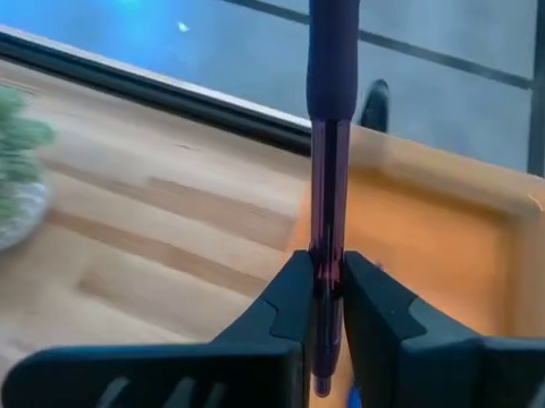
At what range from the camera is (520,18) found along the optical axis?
185.8 centimetres

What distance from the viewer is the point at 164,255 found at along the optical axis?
0.307m

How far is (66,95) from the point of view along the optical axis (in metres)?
0.379

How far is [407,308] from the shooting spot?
69 millimetres

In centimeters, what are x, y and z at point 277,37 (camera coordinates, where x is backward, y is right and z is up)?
(-156.6, 2.4, 70.7)

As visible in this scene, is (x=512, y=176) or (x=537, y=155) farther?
(x=537, y=155)

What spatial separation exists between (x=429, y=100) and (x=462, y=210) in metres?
1.384

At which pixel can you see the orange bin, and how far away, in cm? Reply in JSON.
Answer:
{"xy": [459, 245], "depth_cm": 31.6}

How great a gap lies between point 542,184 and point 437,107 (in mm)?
1394

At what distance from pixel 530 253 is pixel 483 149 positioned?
1.331 m

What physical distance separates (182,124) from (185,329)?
0.195 meters

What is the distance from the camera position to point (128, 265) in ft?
0.991

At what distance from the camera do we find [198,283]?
0.973 ft

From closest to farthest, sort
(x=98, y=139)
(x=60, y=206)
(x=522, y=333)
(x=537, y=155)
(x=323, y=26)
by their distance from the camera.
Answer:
1. (x=323, y=26)
2. (x=522, y=333)
3. (x=60, y=206)
4. (x=98, y=139)
5. (x=537, y=155)

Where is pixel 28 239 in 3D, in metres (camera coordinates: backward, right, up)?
(-0.310, -0.197, -0.029)

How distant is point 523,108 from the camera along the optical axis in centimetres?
154.0

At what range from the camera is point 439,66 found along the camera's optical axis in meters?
1.645

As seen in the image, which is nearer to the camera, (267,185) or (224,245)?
(224,245)
